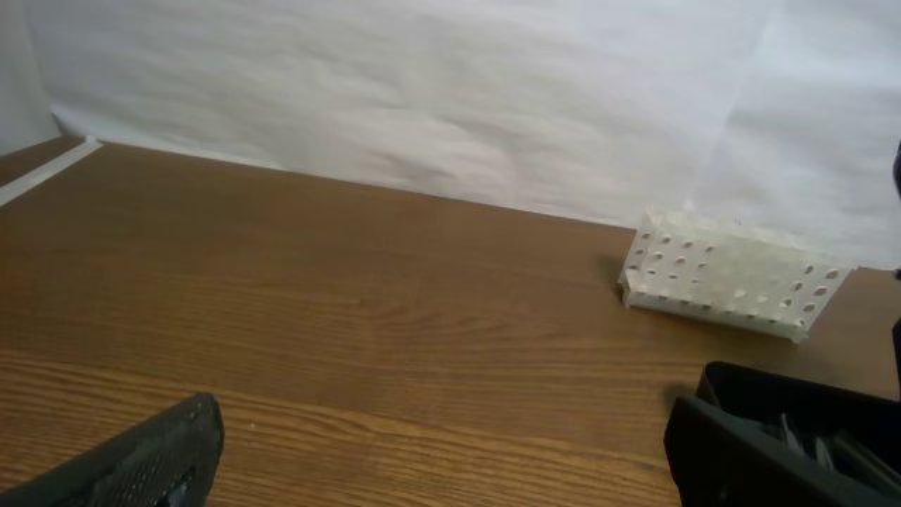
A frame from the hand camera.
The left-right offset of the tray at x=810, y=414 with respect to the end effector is 26.7 cm to the right.
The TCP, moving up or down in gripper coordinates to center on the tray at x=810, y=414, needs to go 18.6 cm down.
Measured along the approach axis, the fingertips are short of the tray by 19.8 cm.
